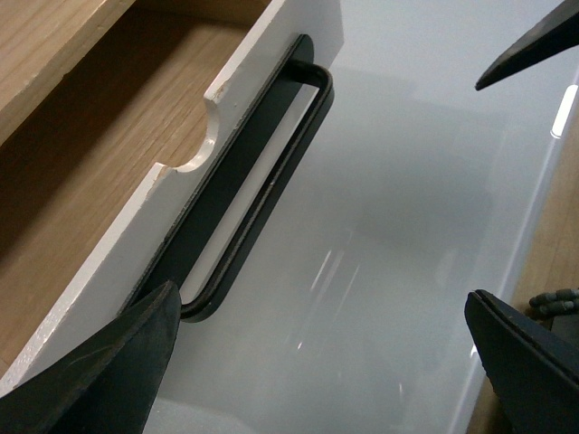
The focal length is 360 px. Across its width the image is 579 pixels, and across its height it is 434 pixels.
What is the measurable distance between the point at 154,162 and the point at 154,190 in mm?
107

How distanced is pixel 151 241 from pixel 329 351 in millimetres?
194

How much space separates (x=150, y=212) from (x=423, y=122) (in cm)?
32.0

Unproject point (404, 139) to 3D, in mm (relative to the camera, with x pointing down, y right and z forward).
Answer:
(-87, 122, 379)

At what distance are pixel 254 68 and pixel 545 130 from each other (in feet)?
1.013

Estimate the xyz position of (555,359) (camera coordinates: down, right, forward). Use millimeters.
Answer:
(27, 53, 71)

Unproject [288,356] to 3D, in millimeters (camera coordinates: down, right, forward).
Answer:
(115, -1, 307)

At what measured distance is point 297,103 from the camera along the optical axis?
21.8cm

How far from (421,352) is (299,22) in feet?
0.825

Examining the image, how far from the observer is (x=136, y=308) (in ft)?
0.280

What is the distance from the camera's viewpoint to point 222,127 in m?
0.182

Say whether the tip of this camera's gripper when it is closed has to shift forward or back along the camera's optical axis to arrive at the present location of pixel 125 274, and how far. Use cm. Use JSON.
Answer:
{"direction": "forward", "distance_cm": 5.6}

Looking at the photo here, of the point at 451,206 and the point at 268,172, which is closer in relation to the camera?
the point at 268,172

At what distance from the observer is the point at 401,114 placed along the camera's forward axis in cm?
39.5

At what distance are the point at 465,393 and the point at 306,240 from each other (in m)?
0.181

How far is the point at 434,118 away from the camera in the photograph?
1.253 ft

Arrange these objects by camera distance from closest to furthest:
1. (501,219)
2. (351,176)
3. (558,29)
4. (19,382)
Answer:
1. (19,382)
2. (558,29)
3. (501,219)
4. (351,176)

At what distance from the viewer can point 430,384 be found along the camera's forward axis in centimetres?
27.1

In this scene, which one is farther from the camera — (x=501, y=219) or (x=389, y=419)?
(x=501, y=219)

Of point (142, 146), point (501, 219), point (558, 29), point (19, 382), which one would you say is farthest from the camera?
point (501, 219)

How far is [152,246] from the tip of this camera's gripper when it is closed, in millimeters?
97

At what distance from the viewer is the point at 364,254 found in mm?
333

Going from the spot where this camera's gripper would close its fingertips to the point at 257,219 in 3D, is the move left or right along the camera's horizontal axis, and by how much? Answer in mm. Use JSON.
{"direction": "left", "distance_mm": 24}

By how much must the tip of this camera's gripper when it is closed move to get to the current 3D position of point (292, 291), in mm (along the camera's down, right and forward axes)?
(43, -5, 232)

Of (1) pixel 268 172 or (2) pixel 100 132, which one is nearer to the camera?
(1) pixel 268 172

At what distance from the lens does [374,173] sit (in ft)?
1.211

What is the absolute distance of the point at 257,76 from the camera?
0.192m
